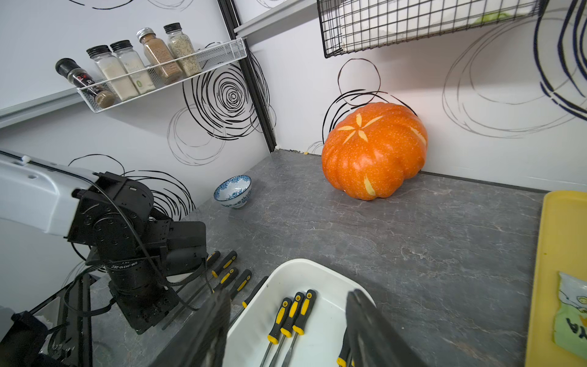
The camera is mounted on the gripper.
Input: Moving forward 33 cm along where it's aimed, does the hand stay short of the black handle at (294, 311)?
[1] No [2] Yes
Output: 1
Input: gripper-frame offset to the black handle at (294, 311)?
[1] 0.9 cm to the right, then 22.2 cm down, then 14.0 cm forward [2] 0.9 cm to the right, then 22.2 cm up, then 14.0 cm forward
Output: 1
